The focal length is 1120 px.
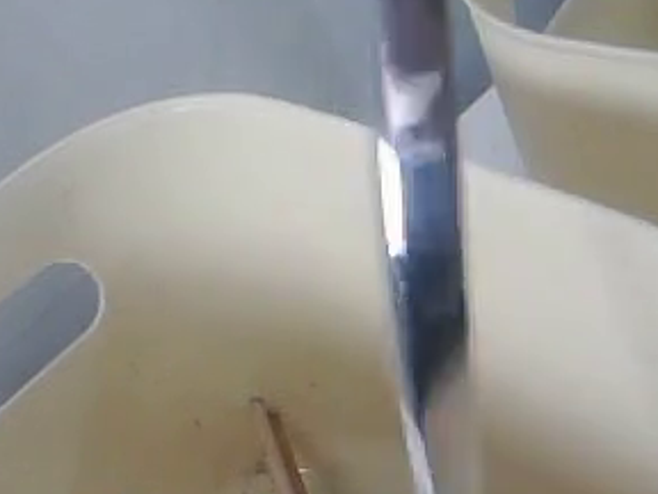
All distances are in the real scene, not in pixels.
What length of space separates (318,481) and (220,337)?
65 millimetres

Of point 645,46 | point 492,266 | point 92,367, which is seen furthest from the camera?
point 645,46

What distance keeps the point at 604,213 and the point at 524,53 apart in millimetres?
64

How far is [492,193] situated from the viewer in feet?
0.763

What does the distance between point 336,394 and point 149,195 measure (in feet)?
0.289

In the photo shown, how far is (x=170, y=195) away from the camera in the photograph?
302mm

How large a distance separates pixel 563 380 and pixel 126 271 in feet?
0.414

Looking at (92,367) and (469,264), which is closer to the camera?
(469,264)

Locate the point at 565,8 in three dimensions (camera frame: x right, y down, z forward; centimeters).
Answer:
(6.8, -6.8, 33.1)

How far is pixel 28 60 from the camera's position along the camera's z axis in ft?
1.261

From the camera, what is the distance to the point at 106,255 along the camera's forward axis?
30.8cm

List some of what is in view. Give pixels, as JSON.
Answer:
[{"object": "blurred steel knife", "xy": [419, 222]}]

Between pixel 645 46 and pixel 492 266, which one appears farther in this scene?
pixel 645 46

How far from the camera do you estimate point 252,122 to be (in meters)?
0.280

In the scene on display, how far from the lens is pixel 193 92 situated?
1.428ft

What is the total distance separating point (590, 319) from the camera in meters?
0.233

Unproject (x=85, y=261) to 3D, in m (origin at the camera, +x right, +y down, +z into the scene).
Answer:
(-0.067, 0.004, 0.305)

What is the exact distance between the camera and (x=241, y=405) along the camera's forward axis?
1.178ft
